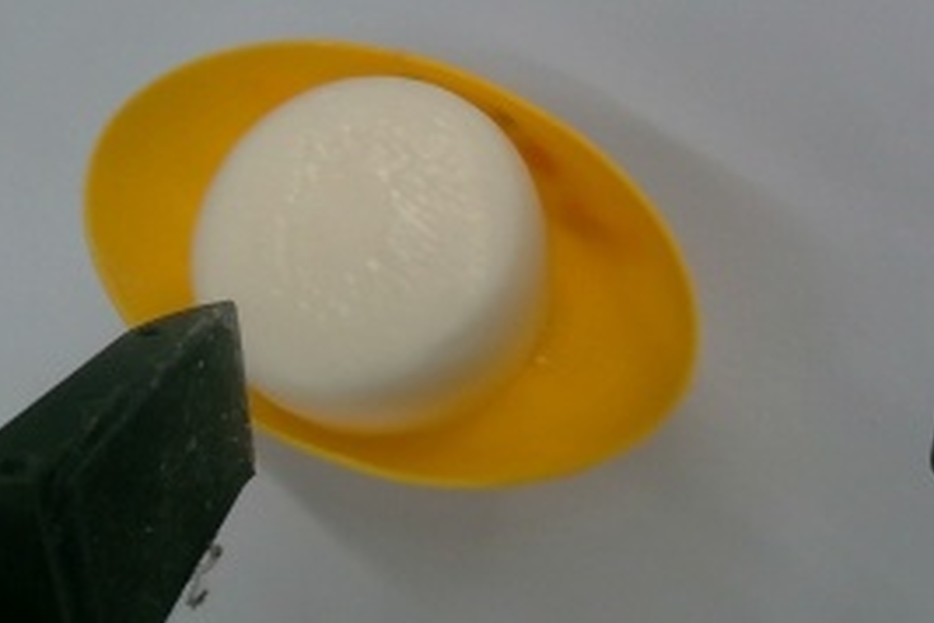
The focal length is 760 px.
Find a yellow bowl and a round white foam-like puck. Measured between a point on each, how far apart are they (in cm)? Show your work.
Yellow bowl: at (596, 390), depth ≈ 17.2 cm
Round white foam-like puck: at (369, 236), depth ≈ 15.2 cm
Gap across the image ≈ 5.8 cm
Depth gap = 17.2 - 15.2 = 2.0 cm
Straight-line distance = sqrt(gap across the image^2 + depth gap^2) = sqrt(5.8^2 + 2.0^2) = 6.1 cm
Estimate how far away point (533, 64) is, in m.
0.208
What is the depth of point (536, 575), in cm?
16.8
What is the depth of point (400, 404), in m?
0.152
